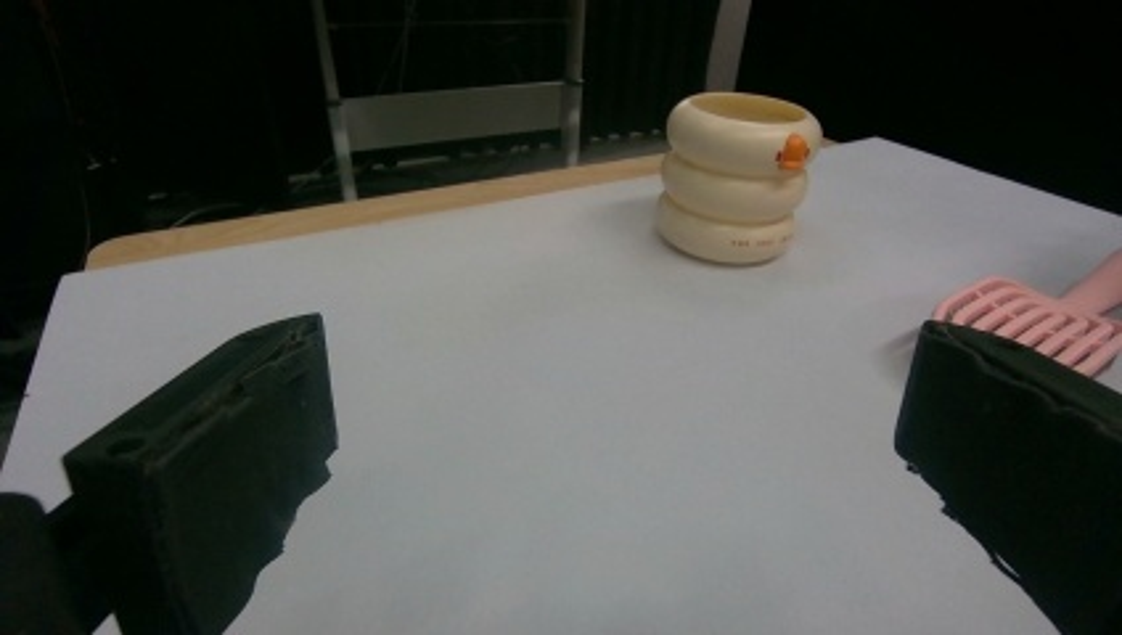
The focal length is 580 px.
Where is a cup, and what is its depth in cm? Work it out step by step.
Location: (739, 181)
Edges: (663, 169), (805, 188)
Size in pixels = √((805 - 663)² + (188 - 169)²) = 143 px
Actual size ≈ 9.5 cm
Depth = focal length · actual size / size in pixels = 580 · 9.5 / 143 = 38.5 cm
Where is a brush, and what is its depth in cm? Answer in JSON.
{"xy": [1025, 318], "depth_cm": 30.5}
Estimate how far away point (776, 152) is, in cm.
35.4
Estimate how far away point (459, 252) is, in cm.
40.3
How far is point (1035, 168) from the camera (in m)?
0.958
